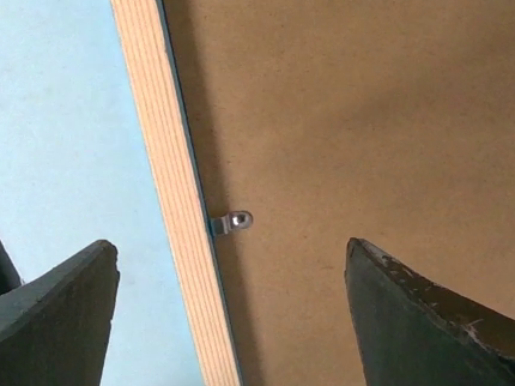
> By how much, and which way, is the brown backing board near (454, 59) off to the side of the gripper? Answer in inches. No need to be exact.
3 in to the right
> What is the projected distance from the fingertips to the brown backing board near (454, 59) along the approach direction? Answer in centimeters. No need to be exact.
7 cm
